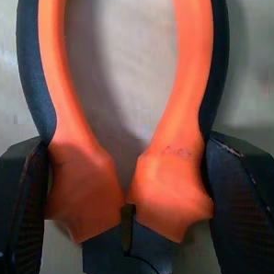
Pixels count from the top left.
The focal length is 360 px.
Question: Tell me how far into the scene the spot at pixel column 207, row 227 sits, measured from the camera. Round it.
Answer: The spot at pixel column 207, row 227 has a depth from the camera of 4 inches.

Question: Give me the depth of the pliers located at column 81, row 170. Round it.
Answer: The pliers located at column 81, row 170 is at a depth of 3 inches.

Question: I'd like the distance from the camera to the spot at pixel column 222, row 90. Round it.
Answer: In camera coordinates, the spot at pixel column 222, row 90 has a depth of 4 inches.

Question: Tell me the distance from the viewpoint to the spot at pixel column 221, row 211. Round it.
Answer: In camera coordinates, the spot at pixel column 221, row 211 has a depth of 3 inches.

